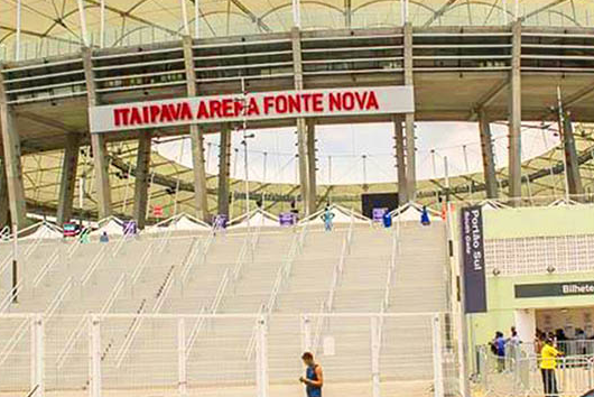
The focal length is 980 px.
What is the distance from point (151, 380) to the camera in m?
18.2

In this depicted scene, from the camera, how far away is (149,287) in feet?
113

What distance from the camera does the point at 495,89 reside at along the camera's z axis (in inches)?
2305

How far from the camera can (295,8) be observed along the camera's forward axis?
52.3 meters

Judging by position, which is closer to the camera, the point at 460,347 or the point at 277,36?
the point at 460,347

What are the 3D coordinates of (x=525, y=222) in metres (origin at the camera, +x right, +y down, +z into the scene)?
(8.15, 0.86, 34.73)

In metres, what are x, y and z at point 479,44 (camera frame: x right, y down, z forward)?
(9.83, -8.31, 52.44)

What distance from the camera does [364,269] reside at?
3447 centimetres

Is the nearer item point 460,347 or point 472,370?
point 460,347

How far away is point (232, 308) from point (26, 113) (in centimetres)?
3273

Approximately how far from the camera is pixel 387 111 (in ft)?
171

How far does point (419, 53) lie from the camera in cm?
5288

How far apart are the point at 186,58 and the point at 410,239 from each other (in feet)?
69.1

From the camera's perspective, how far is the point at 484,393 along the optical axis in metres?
24.5

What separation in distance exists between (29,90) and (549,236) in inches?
1312

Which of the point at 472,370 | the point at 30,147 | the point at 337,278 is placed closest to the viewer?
the point at 472,370

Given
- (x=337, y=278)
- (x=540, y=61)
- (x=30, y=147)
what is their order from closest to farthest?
1. (x=337, y=278)
2. (x=540, y=61)
3. (x=30, y=147)

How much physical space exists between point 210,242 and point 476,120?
107 ft

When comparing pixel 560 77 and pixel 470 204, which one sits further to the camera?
pixel 560 77

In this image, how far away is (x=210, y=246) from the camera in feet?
127

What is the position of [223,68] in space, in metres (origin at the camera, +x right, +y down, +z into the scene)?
(-4.01, -7.09, 53.61)

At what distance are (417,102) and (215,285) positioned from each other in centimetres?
3141

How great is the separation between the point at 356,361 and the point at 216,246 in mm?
14125
